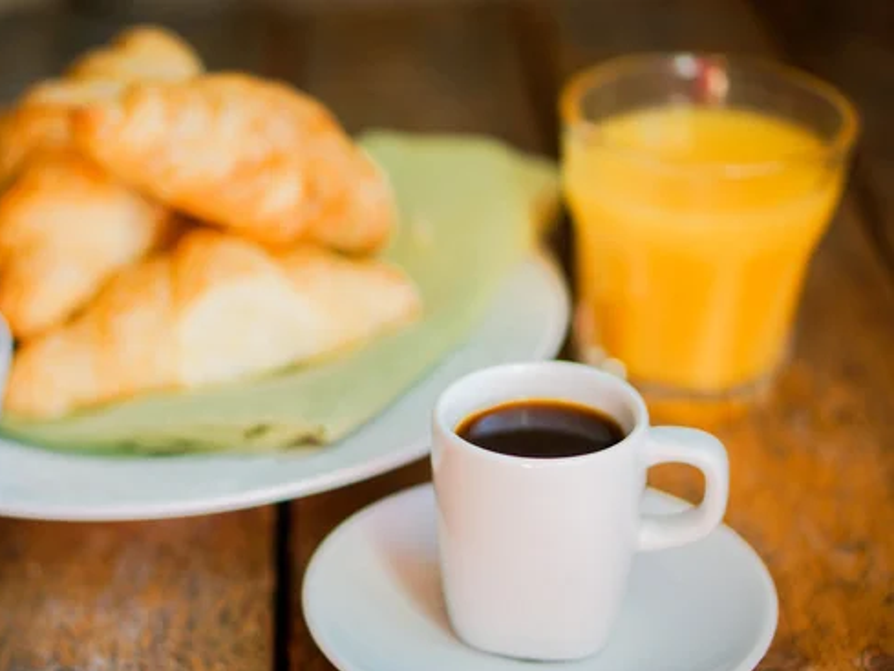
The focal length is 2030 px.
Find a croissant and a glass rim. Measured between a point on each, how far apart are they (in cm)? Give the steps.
Croissant: at (209, 320), depth ≈ 59.6 cm
Glass rim: at (721, 59), depth ≈ 66.3 cm
Difference across the image ≈ 18.5 cm
Depth difference = 66.3 − 59.6 = 6.7 cm
Straight-line distance = √(difference across the image² + depth difference²) = √(18.5² + 6.7²) = 19.7 cm
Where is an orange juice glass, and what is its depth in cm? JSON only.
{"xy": [695, 213], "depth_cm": 61.0}
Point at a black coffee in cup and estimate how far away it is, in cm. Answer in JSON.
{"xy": [542, 428], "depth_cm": 50.1}
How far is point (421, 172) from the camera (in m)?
0.711
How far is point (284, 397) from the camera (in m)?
0.583
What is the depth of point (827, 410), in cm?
61.4
